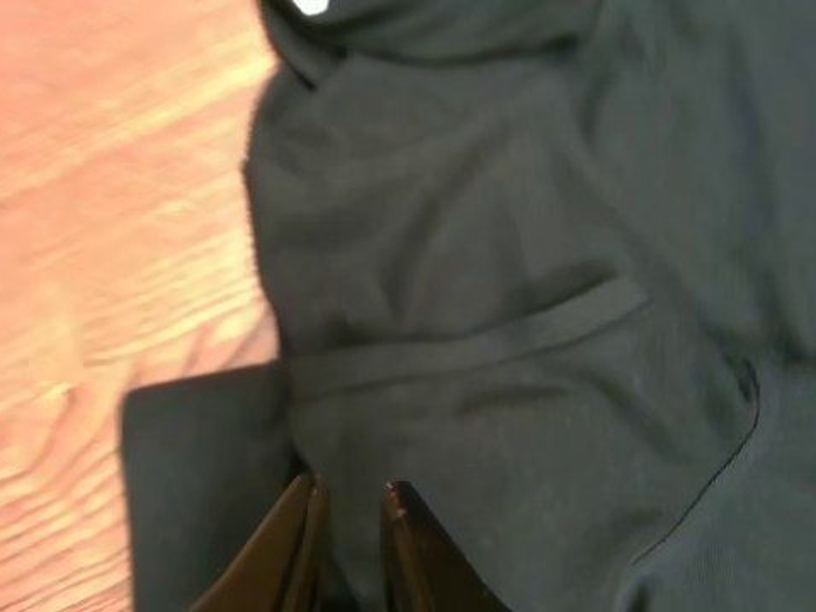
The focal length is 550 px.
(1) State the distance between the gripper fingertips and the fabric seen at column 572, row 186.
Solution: approximately 17.9 centimetres
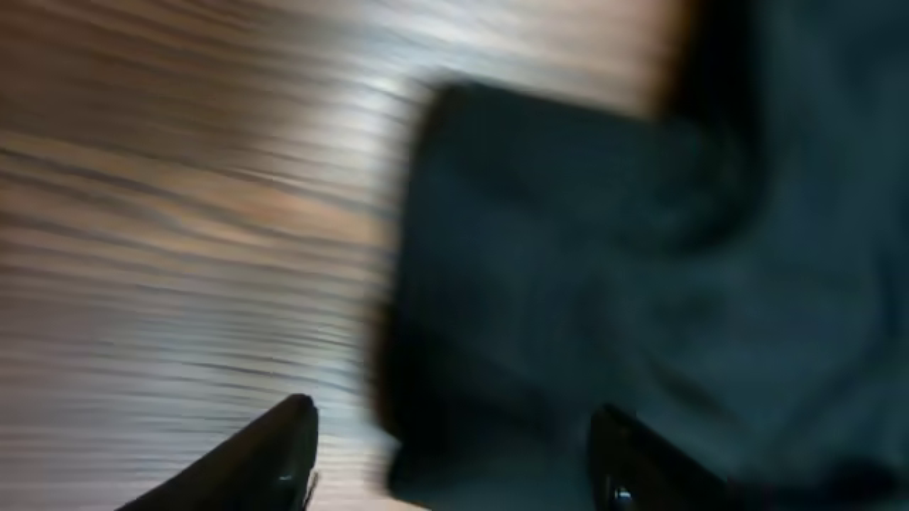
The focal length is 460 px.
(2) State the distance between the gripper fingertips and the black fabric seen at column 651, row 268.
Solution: approximately 10.6 centimetres
